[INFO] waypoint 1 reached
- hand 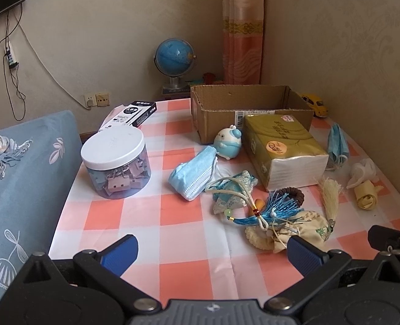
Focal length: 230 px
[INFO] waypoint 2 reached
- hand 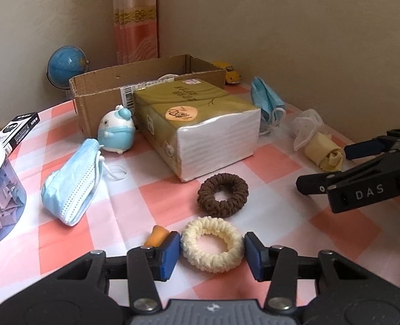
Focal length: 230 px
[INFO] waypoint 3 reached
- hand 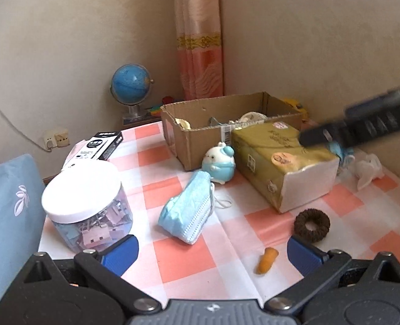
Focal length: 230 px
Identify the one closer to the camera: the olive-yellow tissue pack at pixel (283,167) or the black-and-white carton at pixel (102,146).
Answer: the olive-yellow tissue pack
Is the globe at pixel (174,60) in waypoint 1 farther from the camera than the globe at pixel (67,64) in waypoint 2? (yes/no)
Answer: yes
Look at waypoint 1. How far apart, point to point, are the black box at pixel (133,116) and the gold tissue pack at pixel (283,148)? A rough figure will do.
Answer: 34 centimetres
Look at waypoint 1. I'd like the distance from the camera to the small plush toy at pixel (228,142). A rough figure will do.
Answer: 36 centimetres
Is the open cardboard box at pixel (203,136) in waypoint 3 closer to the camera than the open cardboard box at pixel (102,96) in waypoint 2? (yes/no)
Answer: no
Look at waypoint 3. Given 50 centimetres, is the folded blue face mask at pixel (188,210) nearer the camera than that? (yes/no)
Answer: yes
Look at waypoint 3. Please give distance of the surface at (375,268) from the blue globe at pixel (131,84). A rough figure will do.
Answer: 112 centimetres
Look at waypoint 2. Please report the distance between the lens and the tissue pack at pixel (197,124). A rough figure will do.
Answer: 19 centimetres
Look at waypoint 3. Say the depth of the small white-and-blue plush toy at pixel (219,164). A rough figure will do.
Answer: 30 centimetres
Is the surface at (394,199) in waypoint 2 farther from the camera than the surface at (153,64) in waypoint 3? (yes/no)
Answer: no
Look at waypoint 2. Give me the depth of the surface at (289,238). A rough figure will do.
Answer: 16 centimetres
